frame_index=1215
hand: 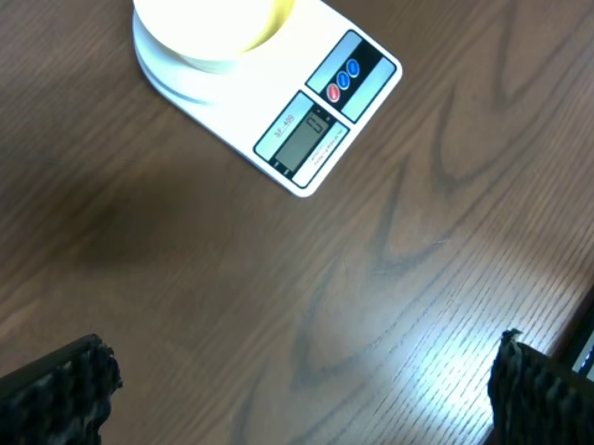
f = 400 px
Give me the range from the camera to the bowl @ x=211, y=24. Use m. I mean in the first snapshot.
0.318
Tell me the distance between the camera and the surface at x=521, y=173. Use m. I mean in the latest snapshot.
0.356
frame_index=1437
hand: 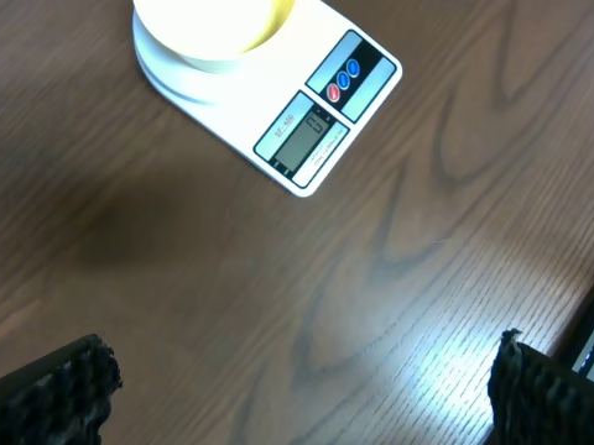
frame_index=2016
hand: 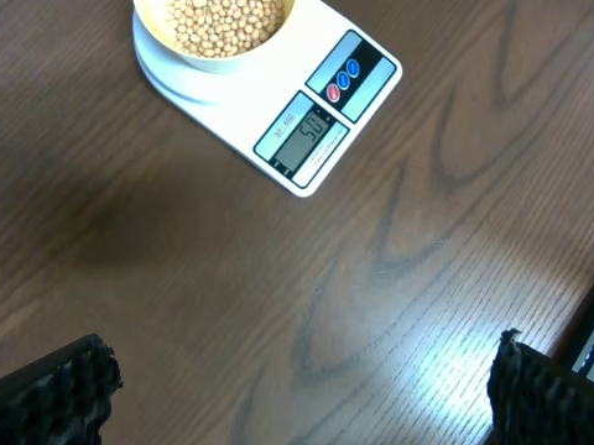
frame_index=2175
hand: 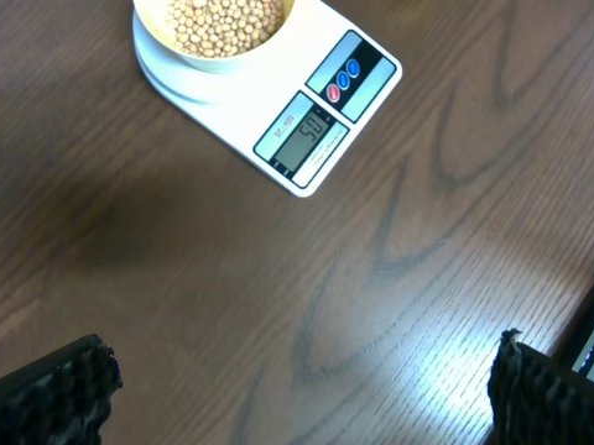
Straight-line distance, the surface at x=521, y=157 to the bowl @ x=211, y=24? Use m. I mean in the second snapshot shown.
0.294
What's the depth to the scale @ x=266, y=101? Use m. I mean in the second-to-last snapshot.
0.341
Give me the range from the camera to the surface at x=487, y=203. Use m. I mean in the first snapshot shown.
0.352
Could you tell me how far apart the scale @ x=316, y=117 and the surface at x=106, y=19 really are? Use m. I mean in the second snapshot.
0.218
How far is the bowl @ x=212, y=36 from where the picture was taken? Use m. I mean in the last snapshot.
0.314
